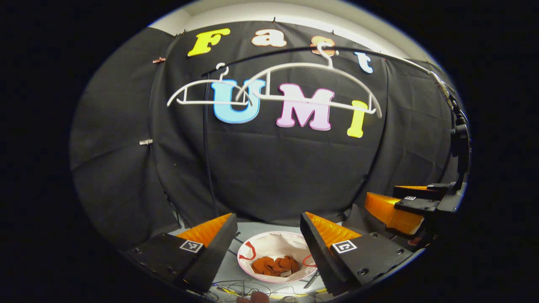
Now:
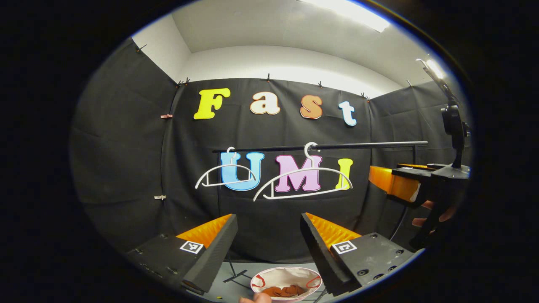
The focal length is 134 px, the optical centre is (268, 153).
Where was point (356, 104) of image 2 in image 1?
[372, 57]
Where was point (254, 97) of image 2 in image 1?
[257, 33]
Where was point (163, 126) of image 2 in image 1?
[154, 69]
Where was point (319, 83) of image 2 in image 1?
[331, 31]
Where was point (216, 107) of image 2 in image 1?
[213, 43]
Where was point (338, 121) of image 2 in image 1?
[353, 64]
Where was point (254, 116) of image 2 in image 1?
[256, 48]
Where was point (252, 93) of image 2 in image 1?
[255, 30]
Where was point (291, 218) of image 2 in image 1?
[293, 166]
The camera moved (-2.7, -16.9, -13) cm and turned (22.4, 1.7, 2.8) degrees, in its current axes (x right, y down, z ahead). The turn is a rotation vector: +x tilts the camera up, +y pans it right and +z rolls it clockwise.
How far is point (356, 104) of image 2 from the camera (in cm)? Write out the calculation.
Same point in image 1: (372, 57)
Lens distortion: too large to triangulate
Depth by eye ≈ 108.6 cm
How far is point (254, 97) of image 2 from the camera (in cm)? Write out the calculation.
Same point in image 1: (257, 33)
Lens distortion: too large to triangulate
Depth by eye ≈ 103.0 cm
